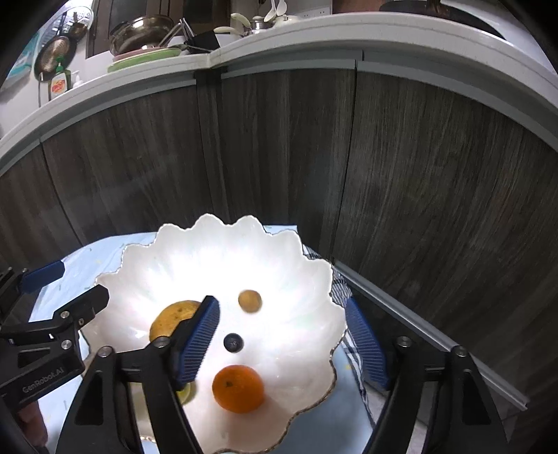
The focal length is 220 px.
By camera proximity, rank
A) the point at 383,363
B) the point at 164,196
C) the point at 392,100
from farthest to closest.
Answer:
the point at 164,196
the point at 392,100
the point at 383,363

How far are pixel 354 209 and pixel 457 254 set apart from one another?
16.2 centimetres

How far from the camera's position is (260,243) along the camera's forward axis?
272 mm

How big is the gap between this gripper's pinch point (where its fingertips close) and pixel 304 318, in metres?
0.098

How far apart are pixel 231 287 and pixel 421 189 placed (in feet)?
0.869

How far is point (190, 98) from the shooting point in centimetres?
39.7

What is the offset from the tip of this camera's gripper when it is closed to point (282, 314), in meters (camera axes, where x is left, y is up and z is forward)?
(0.000, -0.048, 0.106)

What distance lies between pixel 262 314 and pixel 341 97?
287 mm

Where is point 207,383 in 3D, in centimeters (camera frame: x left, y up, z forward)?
(7.5, -14.5, 17.3)

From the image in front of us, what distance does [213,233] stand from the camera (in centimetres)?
28.3

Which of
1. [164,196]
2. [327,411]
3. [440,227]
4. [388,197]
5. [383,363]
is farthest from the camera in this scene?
[164,196]

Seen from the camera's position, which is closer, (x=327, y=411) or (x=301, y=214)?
(x=327, y=411)

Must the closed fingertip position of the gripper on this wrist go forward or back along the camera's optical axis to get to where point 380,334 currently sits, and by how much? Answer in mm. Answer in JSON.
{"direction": "back", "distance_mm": 52}

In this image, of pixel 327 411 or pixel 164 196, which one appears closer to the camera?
pixel 327 411

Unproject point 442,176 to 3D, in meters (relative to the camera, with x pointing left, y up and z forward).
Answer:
(-0.174, 0.069, 0.178)

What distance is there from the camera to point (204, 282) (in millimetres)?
275

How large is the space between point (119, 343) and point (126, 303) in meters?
0.056

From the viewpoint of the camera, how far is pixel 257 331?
22.5cm

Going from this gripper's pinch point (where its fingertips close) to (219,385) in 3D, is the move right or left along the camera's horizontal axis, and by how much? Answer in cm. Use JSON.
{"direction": "left", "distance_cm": 5.4}

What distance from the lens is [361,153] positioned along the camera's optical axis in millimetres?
247

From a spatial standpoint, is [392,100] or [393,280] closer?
[392,100]

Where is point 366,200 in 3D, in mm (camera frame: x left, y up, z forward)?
(-116, 54, 277)

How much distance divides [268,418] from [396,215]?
265 millimetres

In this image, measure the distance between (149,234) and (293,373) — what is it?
35.6cm

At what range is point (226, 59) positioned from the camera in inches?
12.16

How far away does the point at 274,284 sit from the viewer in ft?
0.841

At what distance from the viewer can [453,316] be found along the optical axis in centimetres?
22.3
